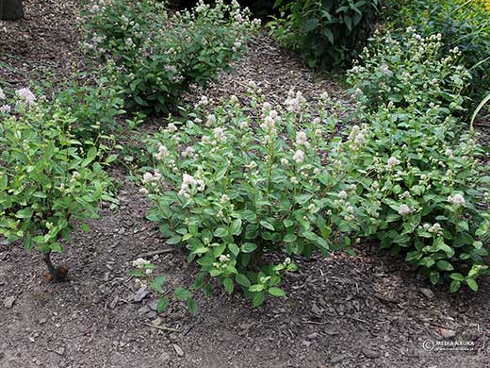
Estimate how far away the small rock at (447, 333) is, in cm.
233.0
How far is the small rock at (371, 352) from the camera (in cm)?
222.1
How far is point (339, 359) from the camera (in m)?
2.197
